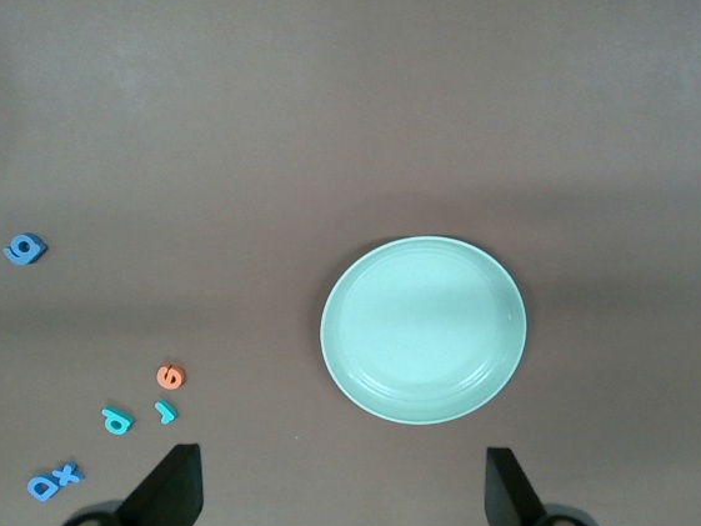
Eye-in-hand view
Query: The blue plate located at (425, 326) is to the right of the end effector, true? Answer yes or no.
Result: yes
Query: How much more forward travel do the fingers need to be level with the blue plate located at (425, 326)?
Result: about 32 cm
